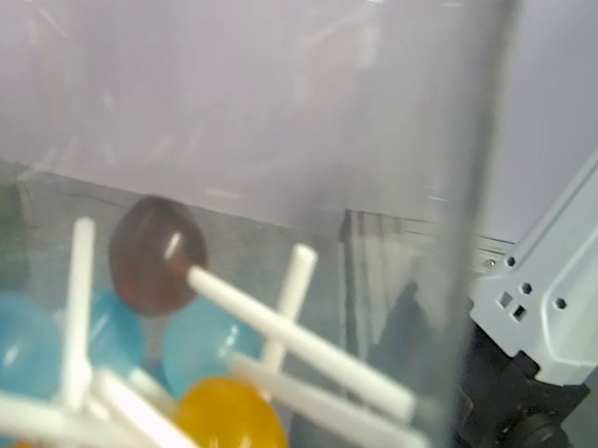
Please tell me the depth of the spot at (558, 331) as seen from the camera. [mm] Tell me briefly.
Measured from the camera, the spot at (558, 331) is 362 mm away.
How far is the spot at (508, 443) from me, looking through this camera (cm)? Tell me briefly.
Looking through the camera, the spot at (508, 443) is about 39.7 cm away.
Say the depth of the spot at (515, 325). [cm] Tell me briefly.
From the lens, the spot at (515, 325) is about 37.0 cm away.
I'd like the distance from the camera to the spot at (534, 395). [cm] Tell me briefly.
The spot at (534, 395) is at a depth of 38.1 cm.
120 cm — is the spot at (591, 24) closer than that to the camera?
Yes
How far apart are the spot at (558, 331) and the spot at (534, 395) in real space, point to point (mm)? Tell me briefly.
The distance separating the spot at (558, 331) and the spot at (534, 395) is roughly 42 mm.
